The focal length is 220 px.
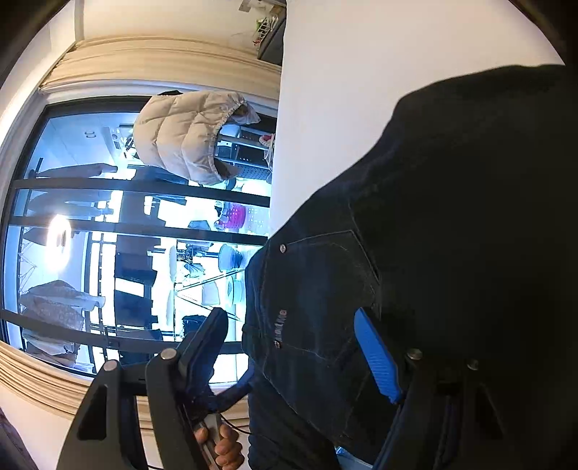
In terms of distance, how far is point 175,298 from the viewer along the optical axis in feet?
7.408

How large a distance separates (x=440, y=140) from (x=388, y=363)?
12.4cm

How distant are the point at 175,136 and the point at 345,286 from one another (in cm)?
109.8

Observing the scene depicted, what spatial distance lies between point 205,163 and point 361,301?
41.47 inches

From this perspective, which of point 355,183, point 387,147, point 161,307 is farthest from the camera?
point 161,307

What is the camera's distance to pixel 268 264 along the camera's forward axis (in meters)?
0.269

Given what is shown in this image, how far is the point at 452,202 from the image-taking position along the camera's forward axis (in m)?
0.093

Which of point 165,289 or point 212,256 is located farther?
point 212,256

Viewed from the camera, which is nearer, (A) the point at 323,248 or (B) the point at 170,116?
(A) the point at 323,248

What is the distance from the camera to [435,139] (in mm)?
100

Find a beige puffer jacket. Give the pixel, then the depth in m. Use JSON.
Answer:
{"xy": [188, 133], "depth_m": 0.884}

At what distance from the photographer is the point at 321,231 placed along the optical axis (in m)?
0.204

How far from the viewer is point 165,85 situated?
102.1 cm

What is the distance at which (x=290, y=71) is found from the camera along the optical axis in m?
0.418

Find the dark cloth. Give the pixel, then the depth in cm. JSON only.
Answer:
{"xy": [451, 235], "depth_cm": 9.4}

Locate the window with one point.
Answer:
(72, 216)

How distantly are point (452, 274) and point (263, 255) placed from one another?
0.227m

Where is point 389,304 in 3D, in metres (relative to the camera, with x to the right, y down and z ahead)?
(0.063, 0.034, 0.126)

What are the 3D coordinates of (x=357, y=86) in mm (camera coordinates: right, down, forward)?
(86, -203, 211)

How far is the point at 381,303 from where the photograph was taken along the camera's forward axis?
0.434ft
